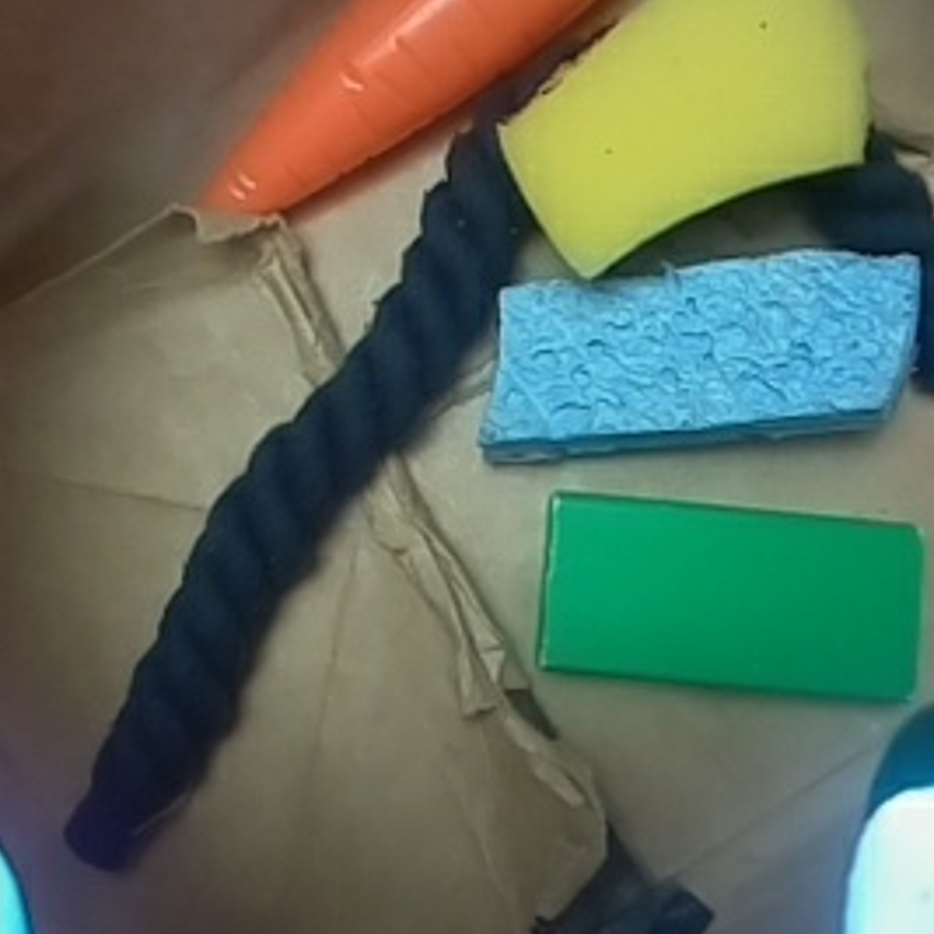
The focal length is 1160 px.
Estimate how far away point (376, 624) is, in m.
0.203
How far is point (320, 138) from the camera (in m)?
0.199
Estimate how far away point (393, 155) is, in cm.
21.2
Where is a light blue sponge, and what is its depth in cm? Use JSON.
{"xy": [788, 344], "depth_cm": 17.6}
